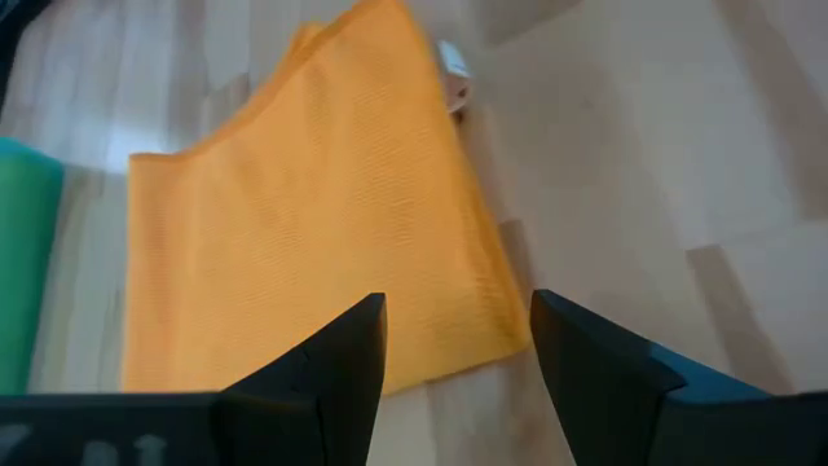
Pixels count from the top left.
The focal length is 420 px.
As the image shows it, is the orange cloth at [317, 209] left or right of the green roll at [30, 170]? Right.
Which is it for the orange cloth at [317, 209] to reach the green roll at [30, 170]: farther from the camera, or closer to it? Farther.
